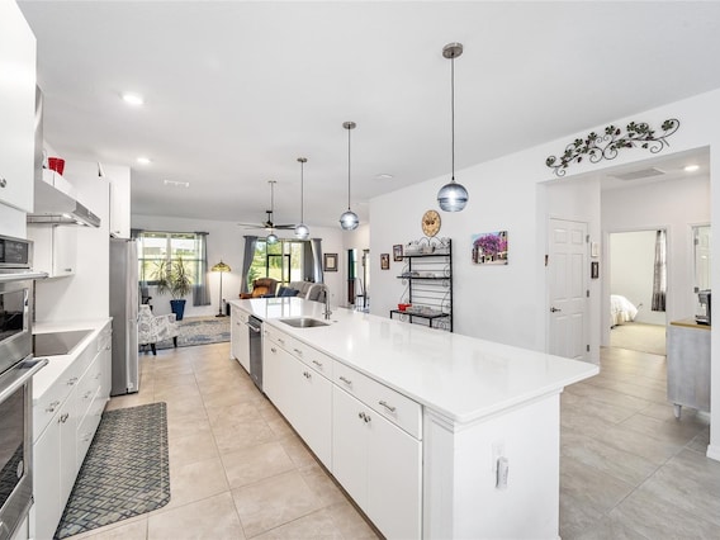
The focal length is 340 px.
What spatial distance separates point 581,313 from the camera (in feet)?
15.2

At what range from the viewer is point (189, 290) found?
8910mm

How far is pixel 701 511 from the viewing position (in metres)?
1.93

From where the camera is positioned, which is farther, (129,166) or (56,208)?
(129,166)

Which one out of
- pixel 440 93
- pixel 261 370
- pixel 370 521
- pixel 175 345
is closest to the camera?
pixel 370 521

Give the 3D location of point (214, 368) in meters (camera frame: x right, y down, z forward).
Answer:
(-1.95, 1.32, 4.62)

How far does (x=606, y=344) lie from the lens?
5.79m

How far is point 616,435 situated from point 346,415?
2.39 metres

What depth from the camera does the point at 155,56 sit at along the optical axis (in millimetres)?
2130

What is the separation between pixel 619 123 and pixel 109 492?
189 inches

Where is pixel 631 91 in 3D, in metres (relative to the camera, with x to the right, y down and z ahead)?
(2.06, -1.35, 2.59)

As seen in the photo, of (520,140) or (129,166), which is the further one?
(129,166)

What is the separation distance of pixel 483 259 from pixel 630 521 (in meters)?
3.02

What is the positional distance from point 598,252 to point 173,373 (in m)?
6.17

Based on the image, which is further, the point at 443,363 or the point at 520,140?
the point at 520,140

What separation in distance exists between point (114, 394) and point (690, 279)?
777 centimetres

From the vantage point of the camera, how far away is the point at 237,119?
10.0 ft

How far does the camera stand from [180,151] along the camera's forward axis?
3.87 metres

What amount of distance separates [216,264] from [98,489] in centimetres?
800

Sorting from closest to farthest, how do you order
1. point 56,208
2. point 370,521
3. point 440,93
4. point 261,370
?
1. point 370,521
2. point 56,208
3. point 440,93
4. point 261,370

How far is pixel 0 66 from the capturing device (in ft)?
3.57

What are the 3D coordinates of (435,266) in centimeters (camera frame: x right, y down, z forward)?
(116, -5, 525)

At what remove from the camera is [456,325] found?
4.90 metres
